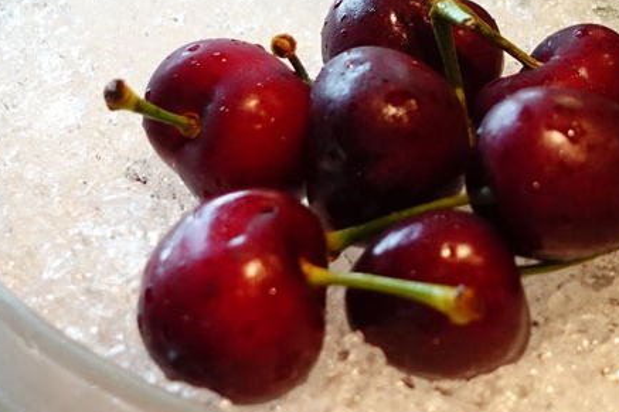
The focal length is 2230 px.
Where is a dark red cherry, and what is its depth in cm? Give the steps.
Location: (237, 296)
Opposite edges: (213, 390), (264, 190)
Size in pixels = sqrt((264 - 213)^2 + (390 - 190)^2) = 206 px
Real size: about 2.6 cm
Distance = focal length * real size / size in pixels = 2230 * 2.6 / 206 = 28.1 cm
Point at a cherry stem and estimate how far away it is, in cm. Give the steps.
Location: (405, 289)
Opposite edges: (302, 268), (482, 307)
Size in pixels = sqrt((482 - 302)^2 + (307 - 268)^2) = 184 px
Real size: about 2.3 cm
Distance = focal length * real size / size in pixels = 2230 * 2.3 / 184 = 27.9 cm
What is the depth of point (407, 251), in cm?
28.0
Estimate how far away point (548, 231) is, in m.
0.284
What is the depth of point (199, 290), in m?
0.274
